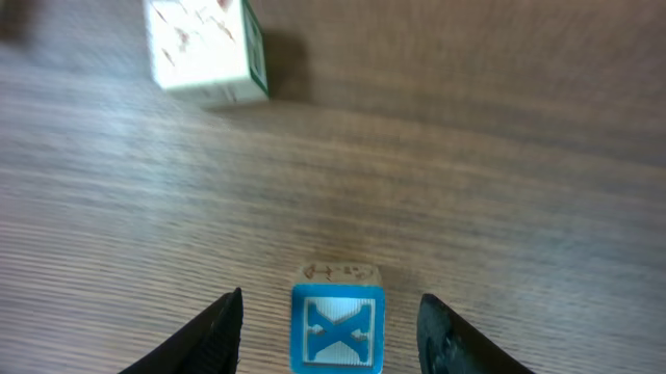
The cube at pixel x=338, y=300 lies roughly 1 cm from the fingertips.
